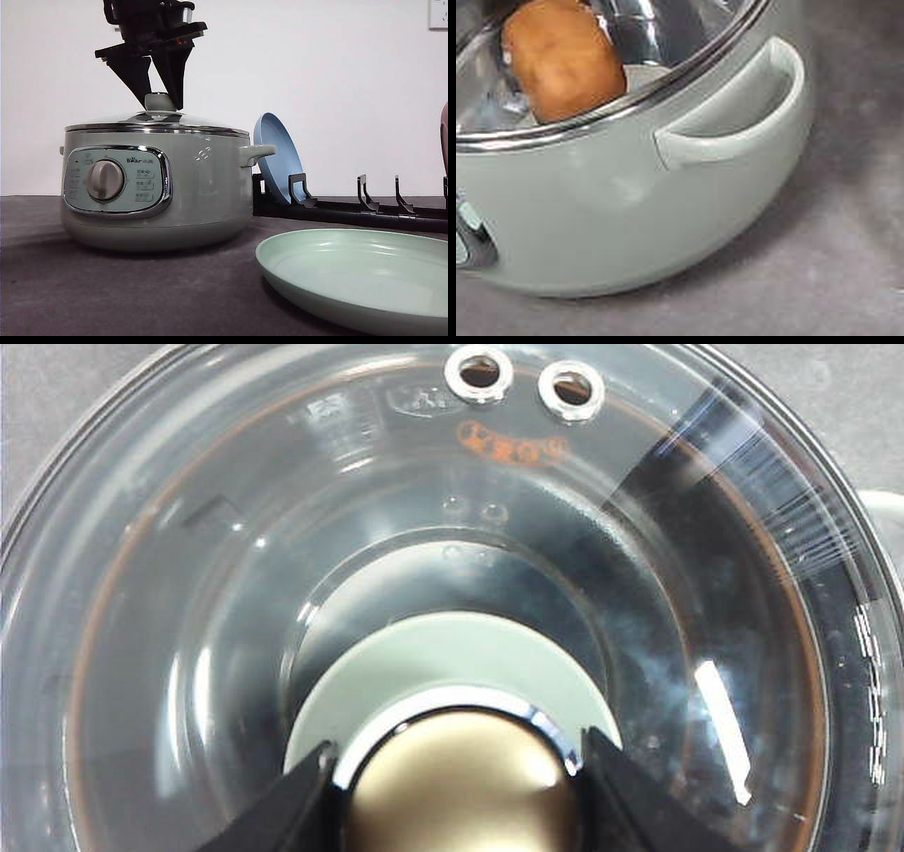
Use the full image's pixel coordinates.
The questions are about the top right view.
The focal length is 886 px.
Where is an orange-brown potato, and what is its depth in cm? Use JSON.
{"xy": [566, 54], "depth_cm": 44.5}
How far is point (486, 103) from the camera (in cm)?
50.3
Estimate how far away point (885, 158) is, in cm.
49.2
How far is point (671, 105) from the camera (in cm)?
36.8
